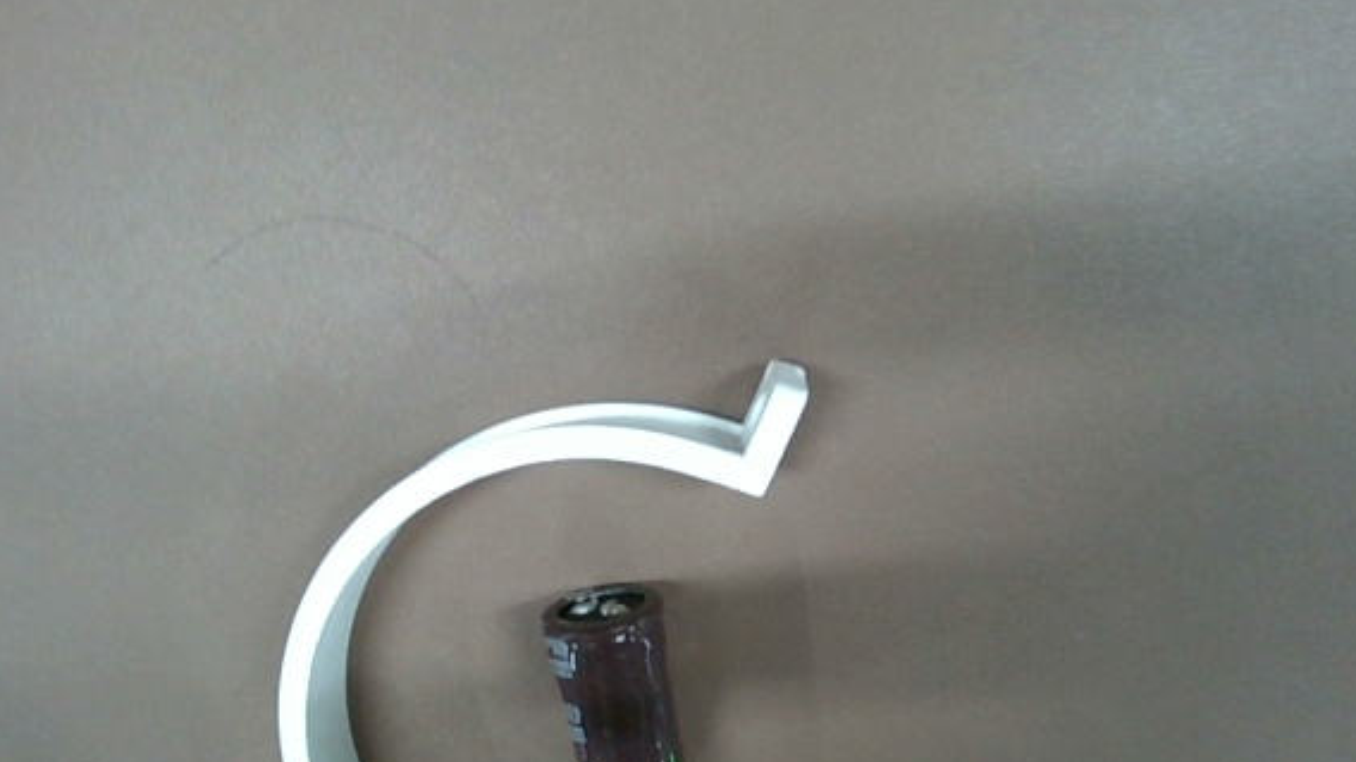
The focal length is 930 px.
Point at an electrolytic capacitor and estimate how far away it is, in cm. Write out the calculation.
Pixel: (619, 727)
Edges: (570, 732), (676, 714)
Span in pixels = √((676 − 570)² + (732 − 714)²) = 108 px
Physical span ≈ 2.5 cm
Depth = focal length × physical span ÷ span in pixels = 930 × 2.5 ÷ 108 = 21.5 cm
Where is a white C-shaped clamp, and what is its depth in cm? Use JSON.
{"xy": [342, 660], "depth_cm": 24.0}
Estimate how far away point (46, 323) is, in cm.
22.5
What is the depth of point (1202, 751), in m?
0.238
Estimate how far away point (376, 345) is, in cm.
22.3
